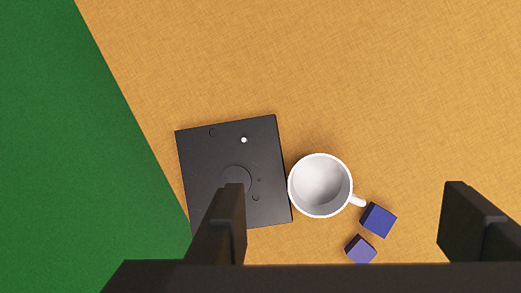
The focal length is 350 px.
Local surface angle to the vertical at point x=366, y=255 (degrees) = 90
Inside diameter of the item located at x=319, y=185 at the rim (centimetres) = 7.5
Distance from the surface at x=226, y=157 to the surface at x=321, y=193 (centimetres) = 14.8
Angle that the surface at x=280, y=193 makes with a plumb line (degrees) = 90
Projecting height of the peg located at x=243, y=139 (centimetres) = 1.5
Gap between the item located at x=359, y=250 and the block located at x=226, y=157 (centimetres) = 8.8
